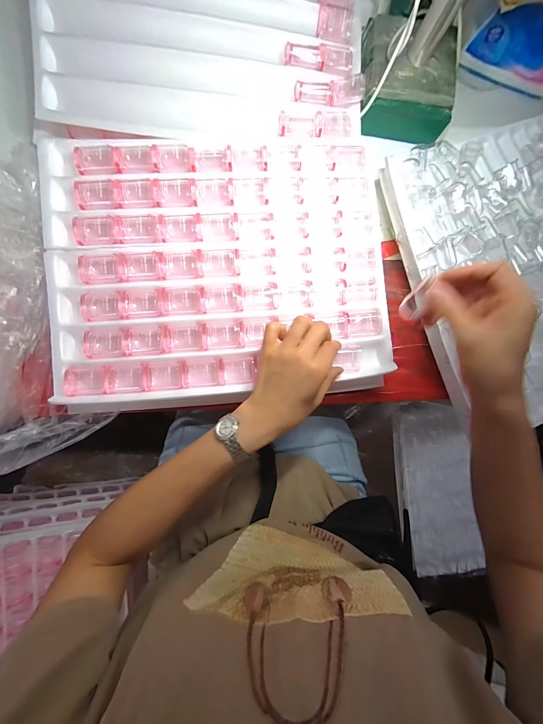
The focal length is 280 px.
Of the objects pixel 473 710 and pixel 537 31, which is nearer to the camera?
pixel 473 710

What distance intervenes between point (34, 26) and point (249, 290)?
1.263 feet

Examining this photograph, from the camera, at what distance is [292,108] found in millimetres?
356

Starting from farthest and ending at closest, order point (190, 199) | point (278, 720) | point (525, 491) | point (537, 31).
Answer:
point (537, 31) → point (190, 199) → point (525, 491) → point (278, 720)

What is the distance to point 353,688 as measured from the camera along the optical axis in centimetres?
16.7

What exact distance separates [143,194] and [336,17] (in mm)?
345

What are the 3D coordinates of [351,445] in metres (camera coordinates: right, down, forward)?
(0.136, 0.141, 0.469)

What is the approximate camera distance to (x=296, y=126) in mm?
358

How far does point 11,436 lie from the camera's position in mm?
304

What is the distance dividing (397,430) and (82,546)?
0.676 metres

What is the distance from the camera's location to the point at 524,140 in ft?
1.271

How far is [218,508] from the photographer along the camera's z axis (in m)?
0.340

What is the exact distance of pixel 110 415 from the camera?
32.7 cm

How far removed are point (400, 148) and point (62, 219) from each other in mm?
422

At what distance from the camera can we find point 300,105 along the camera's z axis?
1.173 feet

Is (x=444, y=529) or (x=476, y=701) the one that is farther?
(x=444, y=529)

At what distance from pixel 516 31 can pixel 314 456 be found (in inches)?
25.64

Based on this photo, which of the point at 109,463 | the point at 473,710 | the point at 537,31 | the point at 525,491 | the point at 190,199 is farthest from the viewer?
the point at 109,463

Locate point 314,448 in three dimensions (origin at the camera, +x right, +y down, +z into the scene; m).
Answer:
(0.068, 0.136, 0.435)

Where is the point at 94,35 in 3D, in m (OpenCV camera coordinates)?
(-0.226, -0.416, 0.354)

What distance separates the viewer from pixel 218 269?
1.063 feet

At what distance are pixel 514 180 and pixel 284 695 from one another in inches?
22.87
